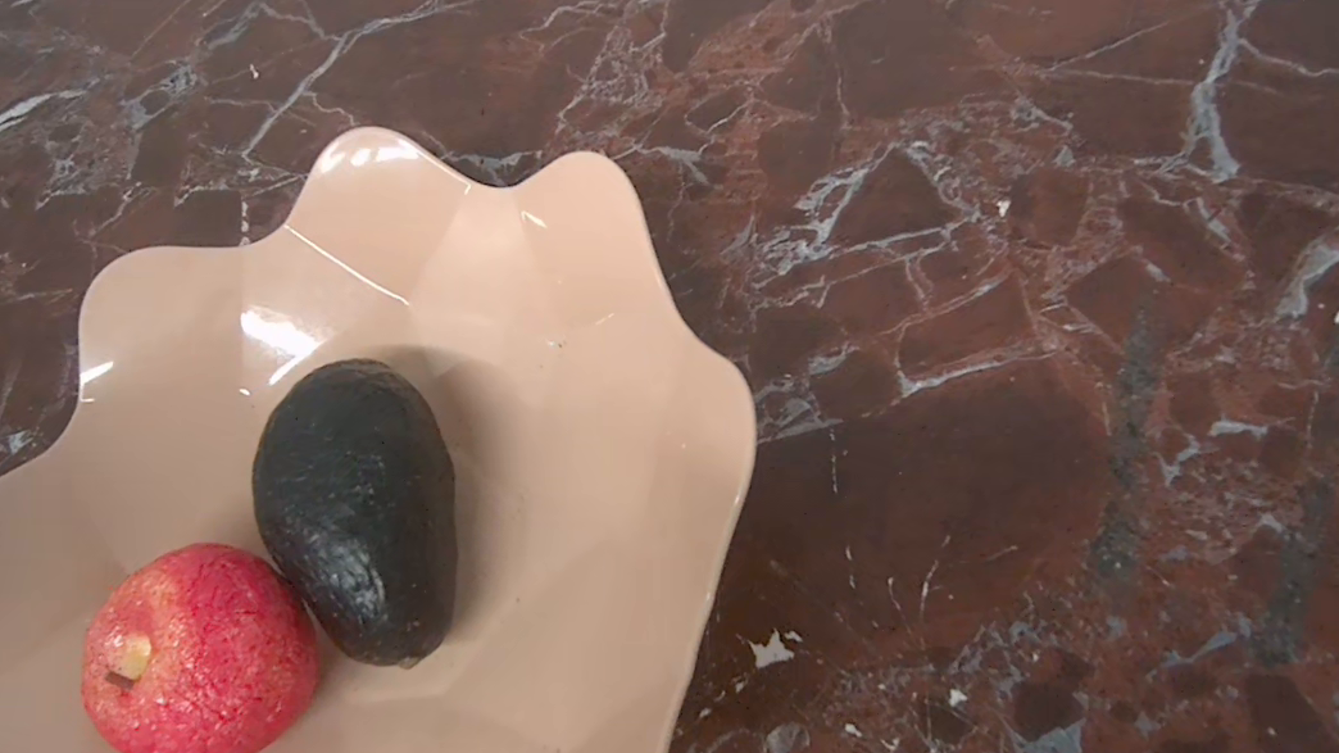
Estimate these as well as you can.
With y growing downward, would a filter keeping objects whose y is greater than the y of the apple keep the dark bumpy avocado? No.
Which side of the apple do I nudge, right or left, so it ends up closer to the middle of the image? Left.
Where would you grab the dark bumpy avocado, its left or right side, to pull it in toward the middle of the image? Right.
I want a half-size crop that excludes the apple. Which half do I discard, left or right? Left.
